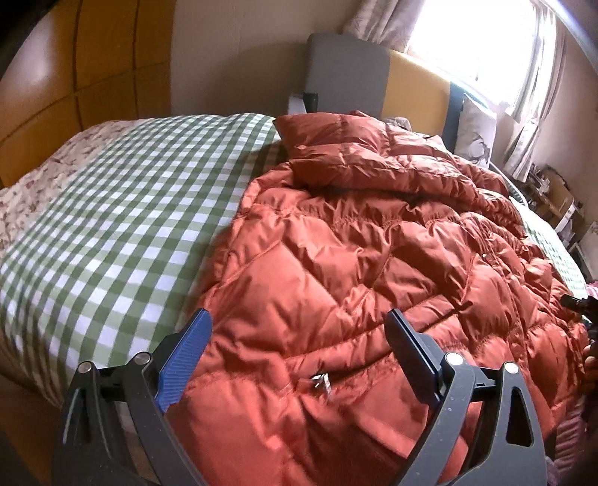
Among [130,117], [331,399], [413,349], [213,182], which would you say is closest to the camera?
[413,349]

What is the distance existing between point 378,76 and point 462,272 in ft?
3.358

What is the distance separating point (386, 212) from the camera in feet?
0.675

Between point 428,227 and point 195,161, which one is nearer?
point 428,227

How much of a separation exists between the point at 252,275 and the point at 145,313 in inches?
3.38

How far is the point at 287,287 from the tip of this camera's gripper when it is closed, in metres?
0.014

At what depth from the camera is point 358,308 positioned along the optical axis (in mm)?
142

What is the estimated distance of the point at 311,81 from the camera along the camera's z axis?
31.16 inches

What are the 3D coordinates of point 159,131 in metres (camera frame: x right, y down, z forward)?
(-0.268, -0.224, 0.339)

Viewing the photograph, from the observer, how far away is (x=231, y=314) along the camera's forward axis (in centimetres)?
12.2

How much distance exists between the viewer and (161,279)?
0.508 ft

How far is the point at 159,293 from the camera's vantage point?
0.145 metres

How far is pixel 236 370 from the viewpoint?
4.15 inches

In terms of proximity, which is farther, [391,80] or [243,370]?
[391,80]

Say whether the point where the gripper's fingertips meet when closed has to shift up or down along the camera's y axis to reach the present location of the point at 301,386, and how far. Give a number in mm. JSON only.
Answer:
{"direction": "down", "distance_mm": 38}

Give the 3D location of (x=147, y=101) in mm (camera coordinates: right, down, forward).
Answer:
(-736, -711, 759)

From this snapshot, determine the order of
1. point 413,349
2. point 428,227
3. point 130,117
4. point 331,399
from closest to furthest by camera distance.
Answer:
point 413,349 → point 331,399 → point 428,227 → point 130,117

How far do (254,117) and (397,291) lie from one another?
43.0 centimetres

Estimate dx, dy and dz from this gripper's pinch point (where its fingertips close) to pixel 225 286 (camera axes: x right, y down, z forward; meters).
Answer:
(-0.044, -0.011, 0.002)

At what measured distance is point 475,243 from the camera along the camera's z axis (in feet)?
0.598

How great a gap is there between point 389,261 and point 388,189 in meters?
0.094

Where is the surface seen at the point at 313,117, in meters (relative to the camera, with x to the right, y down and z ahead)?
(0.020, -0.178, 0.277)

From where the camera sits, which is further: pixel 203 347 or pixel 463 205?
pixel 463 205

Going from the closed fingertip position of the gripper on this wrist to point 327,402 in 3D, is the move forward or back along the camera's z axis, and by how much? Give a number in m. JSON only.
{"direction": "back", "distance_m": 0.033}

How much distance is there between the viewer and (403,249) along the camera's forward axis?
177 millimetres

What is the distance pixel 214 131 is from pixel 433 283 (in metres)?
0.408

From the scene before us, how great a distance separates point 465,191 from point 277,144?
28.9cm
